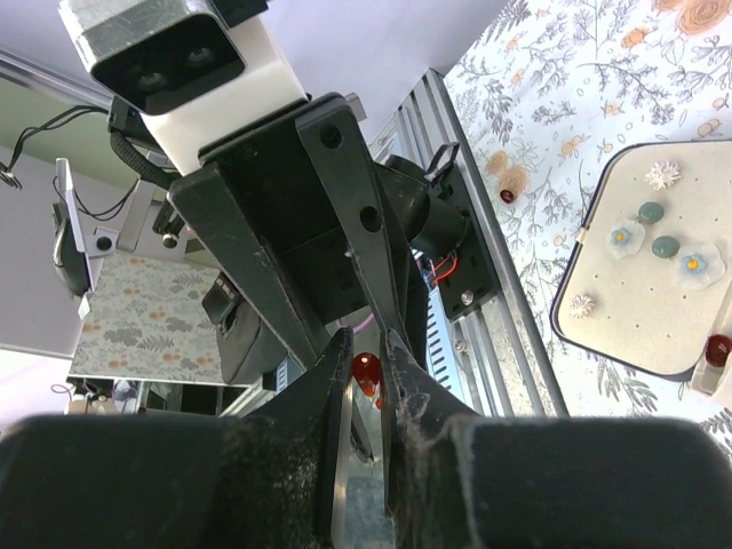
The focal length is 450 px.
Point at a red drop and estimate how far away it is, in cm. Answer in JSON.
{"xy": [713, 349], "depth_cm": 25.2}
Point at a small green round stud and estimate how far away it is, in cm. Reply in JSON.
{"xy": [665, 246], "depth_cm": 28.5}
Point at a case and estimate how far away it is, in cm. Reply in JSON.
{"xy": [649, 325], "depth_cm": 28.8}
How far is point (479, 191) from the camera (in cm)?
50.7
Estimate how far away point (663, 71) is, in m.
0.364
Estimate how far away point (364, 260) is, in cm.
16.7
